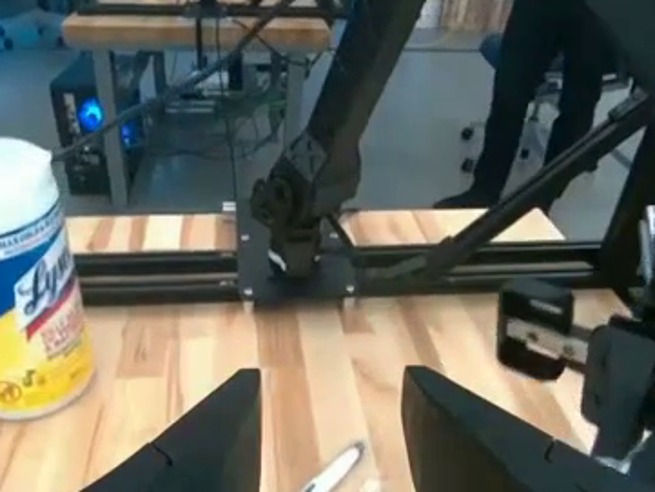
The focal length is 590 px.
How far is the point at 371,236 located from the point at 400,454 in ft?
1.10

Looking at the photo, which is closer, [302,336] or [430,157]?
[302,336]

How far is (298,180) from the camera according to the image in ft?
1.85

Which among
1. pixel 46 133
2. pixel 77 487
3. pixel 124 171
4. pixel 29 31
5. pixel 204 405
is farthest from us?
pixel 29 31

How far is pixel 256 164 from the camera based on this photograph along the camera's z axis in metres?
2.65

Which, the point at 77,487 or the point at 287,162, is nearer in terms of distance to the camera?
the point at 77,487

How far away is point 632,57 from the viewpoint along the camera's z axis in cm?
34.4

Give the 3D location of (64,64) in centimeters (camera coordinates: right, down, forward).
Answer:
(-180.7, -124.2, 394.8)

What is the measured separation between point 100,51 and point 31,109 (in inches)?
73.50

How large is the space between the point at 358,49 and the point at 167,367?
325mm

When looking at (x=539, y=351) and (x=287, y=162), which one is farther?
(x=287, y=162)

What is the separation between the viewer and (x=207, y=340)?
1.880 ft

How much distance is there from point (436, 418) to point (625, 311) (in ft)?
2.13

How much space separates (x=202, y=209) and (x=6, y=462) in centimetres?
190.9

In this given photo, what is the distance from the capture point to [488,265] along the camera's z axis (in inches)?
27.10

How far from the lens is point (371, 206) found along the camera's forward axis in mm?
2576

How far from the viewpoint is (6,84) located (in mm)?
3578

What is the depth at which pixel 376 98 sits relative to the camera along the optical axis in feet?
1.63

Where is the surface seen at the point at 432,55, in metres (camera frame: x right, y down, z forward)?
(0.786, -1.442, 4.606)

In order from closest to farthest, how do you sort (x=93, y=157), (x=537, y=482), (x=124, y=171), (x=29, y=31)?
(x=537, y=482)
(x=124, y=171)
(x=93, y=157)
(x=29, y=31)

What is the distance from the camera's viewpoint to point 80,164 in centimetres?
237.4

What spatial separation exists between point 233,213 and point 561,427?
0.45m

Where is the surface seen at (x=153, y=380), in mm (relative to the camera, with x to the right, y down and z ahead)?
(-160, 123, 522)
